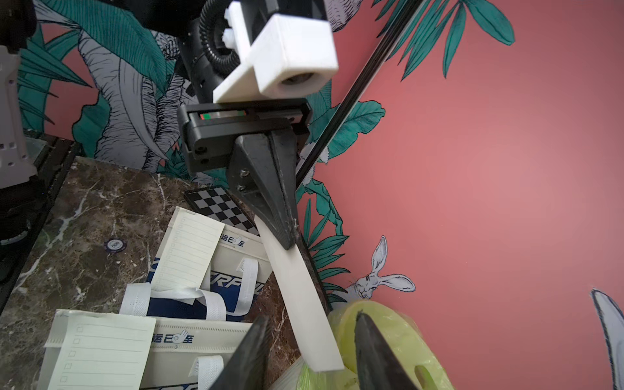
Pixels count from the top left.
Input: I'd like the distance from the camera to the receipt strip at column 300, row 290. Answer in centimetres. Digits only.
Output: 15.7
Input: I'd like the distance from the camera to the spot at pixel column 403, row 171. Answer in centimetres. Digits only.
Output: 67.1
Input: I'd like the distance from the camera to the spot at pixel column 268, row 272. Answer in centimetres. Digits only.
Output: 42.6
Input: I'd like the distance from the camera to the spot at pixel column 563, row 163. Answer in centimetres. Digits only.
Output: 43.7
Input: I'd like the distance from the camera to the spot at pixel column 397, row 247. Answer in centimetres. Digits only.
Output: 64.8
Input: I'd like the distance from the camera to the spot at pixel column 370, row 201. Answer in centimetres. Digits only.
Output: 73.8
